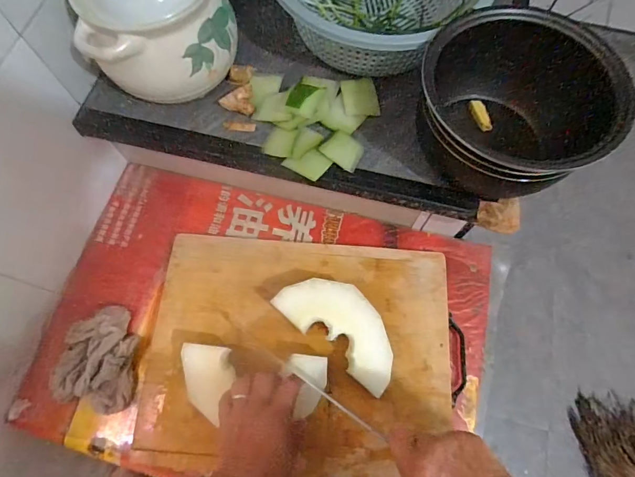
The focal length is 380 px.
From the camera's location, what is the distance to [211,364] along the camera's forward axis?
46.5cm

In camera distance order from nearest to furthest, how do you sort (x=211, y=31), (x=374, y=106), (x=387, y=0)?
(x=211, y=31)
(x=374, y=106)
(x=387, y=0)

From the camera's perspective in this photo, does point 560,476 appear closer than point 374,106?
No

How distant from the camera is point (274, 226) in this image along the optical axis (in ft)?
1.94

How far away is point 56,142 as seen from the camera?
0.49 metres

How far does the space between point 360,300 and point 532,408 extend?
1010 mm

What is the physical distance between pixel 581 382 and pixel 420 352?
3.309 feet

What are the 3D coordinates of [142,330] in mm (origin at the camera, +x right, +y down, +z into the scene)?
(-246, 129, 533)

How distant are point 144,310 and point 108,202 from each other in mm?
188

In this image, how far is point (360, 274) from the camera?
54.5 cm

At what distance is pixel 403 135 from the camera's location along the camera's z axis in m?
0.48

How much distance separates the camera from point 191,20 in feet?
1.41

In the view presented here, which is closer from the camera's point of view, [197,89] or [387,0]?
[197,89]

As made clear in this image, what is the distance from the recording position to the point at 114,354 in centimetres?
49.4

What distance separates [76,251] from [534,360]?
1280mm

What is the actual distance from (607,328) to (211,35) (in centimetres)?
143.7

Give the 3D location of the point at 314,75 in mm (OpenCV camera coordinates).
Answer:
(-5, -229, 534)

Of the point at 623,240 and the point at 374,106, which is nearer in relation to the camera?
the point at 374,106

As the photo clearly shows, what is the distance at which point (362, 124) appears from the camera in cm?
48.9

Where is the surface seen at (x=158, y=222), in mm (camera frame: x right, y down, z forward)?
(-250, -25, 595)

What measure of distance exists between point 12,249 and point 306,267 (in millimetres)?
365

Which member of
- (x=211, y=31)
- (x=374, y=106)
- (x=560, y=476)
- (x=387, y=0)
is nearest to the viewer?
(x=211, y=31)

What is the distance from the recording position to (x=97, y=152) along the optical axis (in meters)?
0.56
